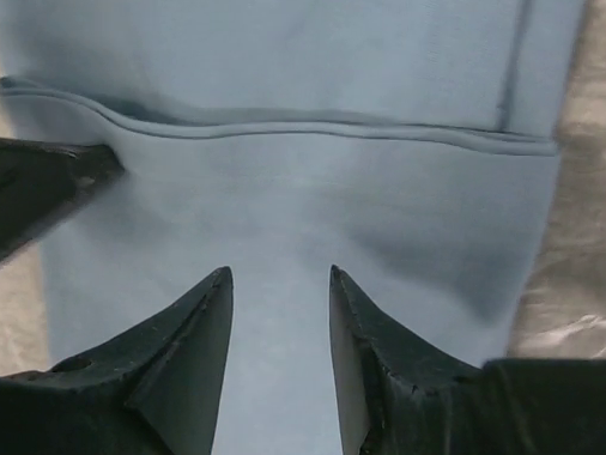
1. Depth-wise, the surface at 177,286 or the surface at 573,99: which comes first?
In this photo, of the surface at 177,286 and the surface at 573,99, the one closer to the camera is the surface at 573,99.
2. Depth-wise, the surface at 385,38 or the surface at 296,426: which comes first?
In this photo, of the surface at 385,38 and the surface at 296,426, the one closer to the camera is the surface at 385,38.
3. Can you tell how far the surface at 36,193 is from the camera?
Measured from the camera, the surface at 36,193 is 17.8 cm away.
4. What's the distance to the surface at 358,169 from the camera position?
Relative to the camera, the surface at 358,169 sits at a depth of 16.8 cm.
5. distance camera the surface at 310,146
The distance between the lens and the surface at 310,146 is 17.1 cm.
